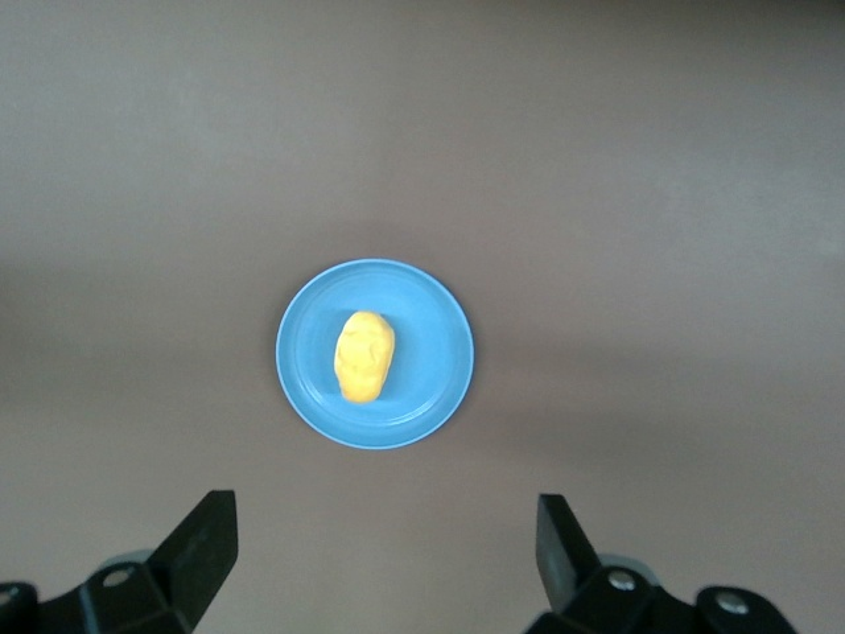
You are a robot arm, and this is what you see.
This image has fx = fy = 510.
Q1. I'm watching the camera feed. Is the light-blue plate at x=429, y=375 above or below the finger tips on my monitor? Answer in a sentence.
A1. In the camera image, the light-blue plate at x=429, y=375 is above the finger tips.

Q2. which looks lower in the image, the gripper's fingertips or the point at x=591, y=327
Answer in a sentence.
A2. The gripper's fingertips are lower in the image.

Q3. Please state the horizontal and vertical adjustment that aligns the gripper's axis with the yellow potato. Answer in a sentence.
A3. The gripper is lined up with the yellow potato once it moves 1.7 in to the left and 0.1 in up.

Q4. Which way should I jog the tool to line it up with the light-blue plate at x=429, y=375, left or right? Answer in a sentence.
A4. Measured against the claw, the light-blue plate lies right.

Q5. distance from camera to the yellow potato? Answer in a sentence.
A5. The distance between the lens and the yellow potato is 18.7 in.

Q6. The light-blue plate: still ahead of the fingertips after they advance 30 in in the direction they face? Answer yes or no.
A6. no

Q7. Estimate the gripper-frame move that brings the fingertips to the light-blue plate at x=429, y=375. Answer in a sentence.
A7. In the end effector's own frame, reaching the light-blue plate at x=429, y=375 takes a move of 0.7 in to the right, 1.7 in down and 14.5 in forward.

